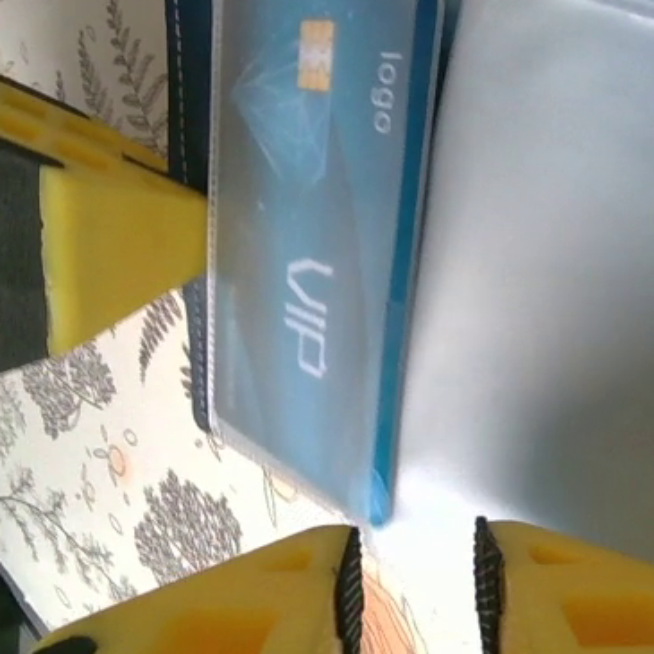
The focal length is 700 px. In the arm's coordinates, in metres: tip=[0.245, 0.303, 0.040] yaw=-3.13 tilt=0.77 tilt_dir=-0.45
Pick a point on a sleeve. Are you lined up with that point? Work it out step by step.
Sleeve: at (316, 235)
Going straight down, the gripper lands at: (514, 498)
Offset right in the picture: about -0.034 m
Offset up in the picture: about 0.041 m
Picture right, in the arm's axes = (cos(yaw), sin(yaw)) = (cos(-3.13), sin(-3.13)) = (-1.000, -0.012)
Picture up, in the arm's axes = (-sin(yaw), cos(yaw)) = (0.012, -1.000)
Move = offset right * picture right + offset up * picture up = -0.034 * (-1.000, -0.012) + 0.041 * (0.012, -1.000) = (0.034, -0.041) m
New position = tip + move = (0.245, 0.303) + (0.034, -0.041) = (0.279, 0.262) m
Length of the move = sqrt(0.034^2 + (-0.041)^2) = 0.053 m
Lined up (within 0.02 m)? 0.053 >= 0.02, so no
